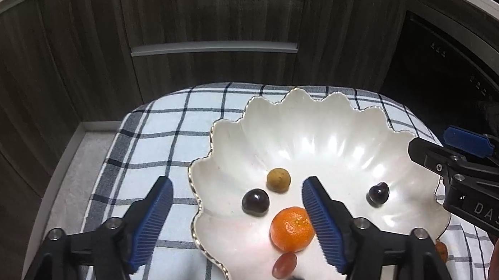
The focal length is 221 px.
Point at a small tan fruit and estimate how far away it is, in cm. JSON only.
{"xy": [278, 180], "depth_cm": 23.4}
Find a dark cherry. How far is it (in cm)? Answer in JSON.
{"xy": [255, 203], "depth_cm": 20.9}
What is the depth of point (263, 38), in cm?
69.3
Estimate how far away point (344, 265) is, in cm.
5.8
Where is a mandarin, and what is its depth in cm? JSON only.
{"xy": [292, 229], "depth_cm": 17.6}
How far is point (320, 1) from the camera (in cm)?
59.8
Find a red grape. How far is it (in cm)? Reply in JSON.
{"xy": [284, 264], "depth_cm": 16.7}
